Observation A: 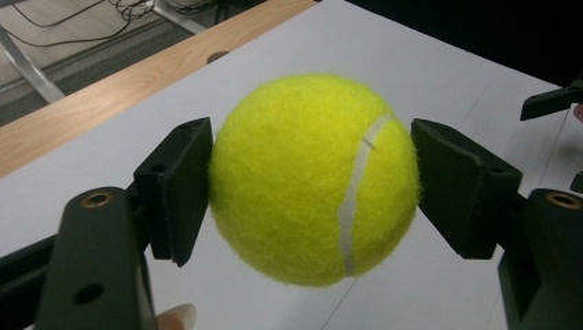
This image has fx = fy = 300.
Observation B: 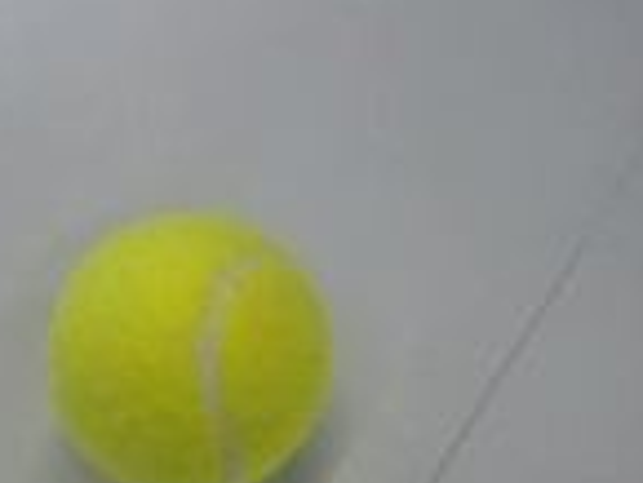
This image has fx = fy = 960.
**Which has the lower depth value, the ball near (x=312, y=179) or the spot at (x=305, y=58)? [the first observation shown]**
The ball near (x=312, y=179)

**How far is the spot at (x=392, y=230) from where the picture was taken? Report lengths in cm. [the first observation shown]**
8.9 centimetres

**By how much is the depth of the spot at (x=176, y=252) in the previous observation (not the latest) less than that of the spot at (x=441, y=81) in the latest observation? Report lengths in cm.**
25.4 centimetres

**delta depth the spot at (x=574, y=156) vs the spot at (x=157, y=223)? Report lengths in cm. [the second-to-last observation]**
25.1 centimetres

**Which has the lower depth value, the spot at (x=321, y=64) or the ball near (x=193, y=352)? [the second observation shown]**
The ball near (x=193, y=352)

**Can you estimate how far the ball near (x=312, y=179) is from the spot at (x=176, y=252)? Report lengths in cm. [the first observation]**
4.2 centimetres

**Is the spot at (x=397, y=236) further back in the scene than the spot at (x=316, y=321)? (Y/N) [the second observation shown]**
Y

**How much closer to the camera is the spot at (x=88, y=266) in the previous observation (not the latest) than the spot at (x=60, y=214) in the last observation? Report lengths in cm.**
22.7 centimetres

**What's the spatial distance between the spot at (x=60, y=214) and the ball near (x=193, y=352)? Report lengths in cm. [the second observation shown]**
10.3 centimetres

